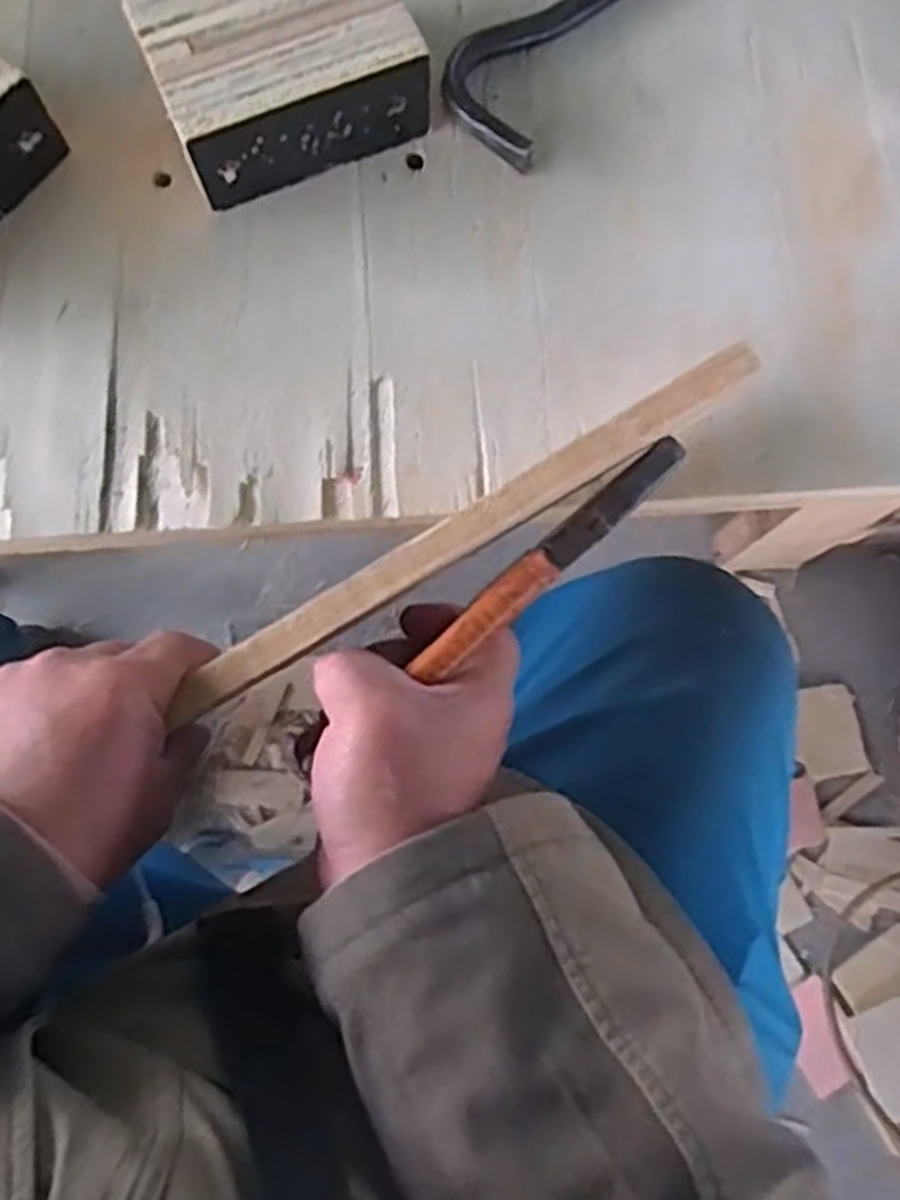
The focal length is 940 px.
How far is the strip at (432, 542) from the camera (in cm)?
37.2
